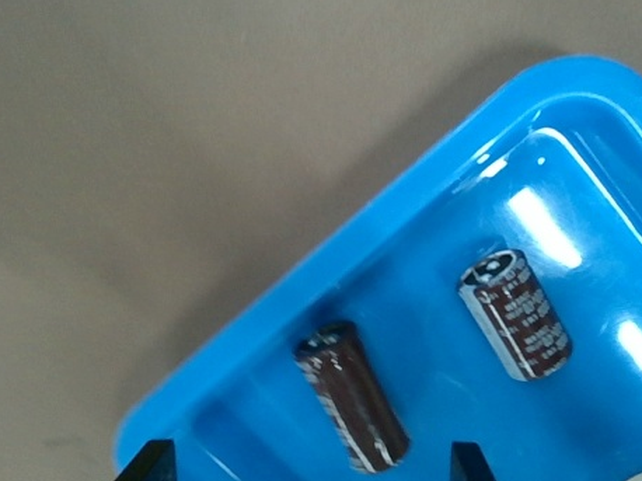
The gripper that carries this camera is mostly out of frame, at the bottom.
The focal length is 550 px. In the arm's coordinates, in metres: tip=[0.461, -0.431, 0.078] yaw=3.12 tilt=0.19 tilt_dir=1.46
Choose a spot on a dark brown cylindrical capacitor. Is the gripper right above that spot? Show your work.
Dark brown cylindrical capacitor: pixel (331, 356)
Spot straight below the gripper: (323, 388)
Error right in the image ≈ 0.004 m
Error up in the image ≈ 0.014 m
Image right, in the arm's axes = (cos(yaw), sin(yaw)) = (cos(3.12), sin(3.12)) = (-1.000, 0.022)
Image up, in the arm's axes = (-sin(yaw), cos(yaw)) = (-0.022, -1.000)
Move = error right × image right + error up × image up = 0.004 × (-1.000, 0.022) + 0.014 × (-0.022, -1.000) = (-0.004, -0.014) m
Target = tip + move = (0.461, -0.431) + (-0.004, -0.014) = (0.457, -0.445) m
Distance to move = √((-0.004)² + (-0.014)²) = 0.015 m
Lined up (within 0.02 m)? 0.015 < 0.02, so yes
